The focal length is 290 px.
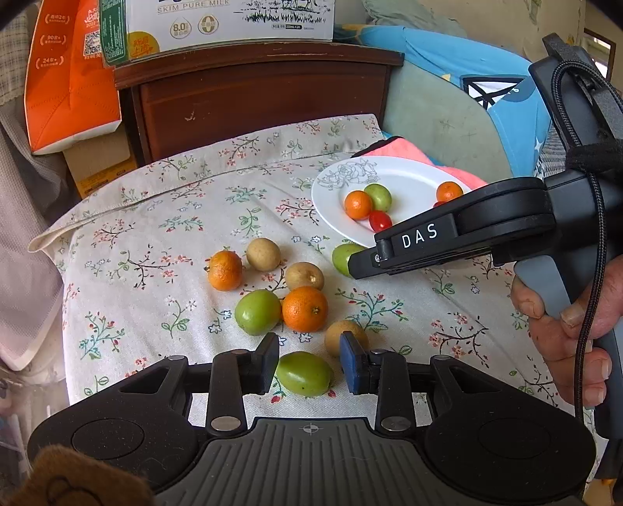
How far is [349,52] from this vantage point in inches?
14.55

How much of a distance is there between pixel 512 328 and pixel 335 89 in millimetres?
438

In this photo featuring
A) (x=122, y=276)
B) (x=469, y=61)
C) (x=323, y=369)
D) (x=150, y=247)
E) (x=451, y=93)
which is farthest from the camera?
(x=451, y=93)

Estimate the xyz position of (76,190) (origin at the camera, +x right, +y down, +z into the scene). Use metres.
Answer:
(-0.442, -0.147, 0.396)

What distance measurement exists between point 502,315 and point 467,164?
1.048 ft

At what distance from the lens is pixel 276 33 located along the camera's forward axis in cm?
34.5

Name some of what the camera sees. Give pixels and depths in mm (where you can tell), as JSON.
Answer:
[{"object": "milk carton box", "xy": [233, 19]}, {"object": "orange bag", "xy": [70, 77]}, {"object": "green fruit", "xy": [304, 374], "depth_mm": 153}, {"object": "dark wooden cabinet", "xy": [264, 97], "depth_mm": 373}]

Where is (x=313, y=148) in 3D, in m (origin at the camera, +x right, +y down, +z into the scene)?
(0.002, -0.184, 0.419)

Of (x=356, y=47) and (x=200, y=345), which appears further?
(x=356, y=47)

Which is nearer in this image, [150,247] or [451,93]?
[150,247]

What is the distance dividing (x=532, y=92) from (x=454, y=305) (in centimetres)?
35.1

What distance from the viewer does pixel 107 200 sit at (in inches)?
11.61

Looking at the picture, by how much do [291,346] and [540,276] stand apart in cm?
15.7

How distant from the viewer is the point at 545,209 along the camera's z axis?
0.266 ft

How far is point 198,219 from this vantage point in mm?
285

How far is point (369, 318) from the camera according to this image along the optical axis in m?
0.210

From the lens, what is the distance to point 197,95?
0.318 metres

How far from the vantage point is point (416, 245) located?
0.389 feet
